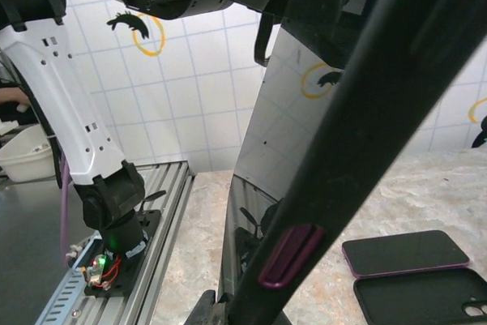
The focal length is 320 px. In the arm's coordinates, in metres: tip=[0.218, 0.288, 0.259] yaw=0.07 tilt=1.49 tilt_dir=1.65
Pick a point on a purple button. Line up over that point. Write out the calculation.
Purple button: at (290, 255)
Going straight down, the gripper lands: below the picture
Error right in the picture: about 0.013 m
Error up in the picture: about -0.022 m (measured in the arm's xy plane; from this camera angle, the point appears above the landing spot)
Picture right, in the arm's axes = (cos(yaw), sin(yaw)) = (cos(0.07), sin(0.07)) = (0.998, 0.070)
Picture up, in the arm's axes = (-sin(yaw), cos(yaw)) = (-0.070, 0.998)
Move = error right * picture right + error up * picture up = 0.013 * (0.998, 0.070) + (-0.022) * (-0.070, 0.998) = (0.015, -0.021) m
Target = tip + move = (0.218, 0.288) + (0.015, -0.021) = (0.233, 0.267) m
Length of the move = sqrt(0.015^2 + (-0.021)^2) = 0.026 m
Already lined up (within 0.02 m)? 0.026 >= 0.02, so no
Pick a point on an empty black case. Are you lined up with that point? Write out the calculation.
Empty black case: at (423, 298)
Going straight down, the gripper lands: below the picture
Error right in the picture: about 0.190 m
Error up in the picture: about 0.191 m
Picture right, in the arm's axes = (cos(yaw), sin(yaw)) = (cos(0.07), sin(0.07)) = (0.998, 0.070)
Picture up, in the arm's axes = (-sin(yaw), cos(yaw)) = (-0.070, 0.998)
Move = error right * picture right + error up * picture up = 0.190 * (0.998, 0.070) + 0.191 * (-0.070, 0.998) = (0.176, 0.204) m
Target = tip + move = (0.218, 0.288) + (0.176, 0.204) = (0.394, 0.492) m
Length of the move = sqrt(0.176^2 + 0.204^2) = 0.269 m
Lined up (within 0.02 m)? 0.269 >= 0.02, so no
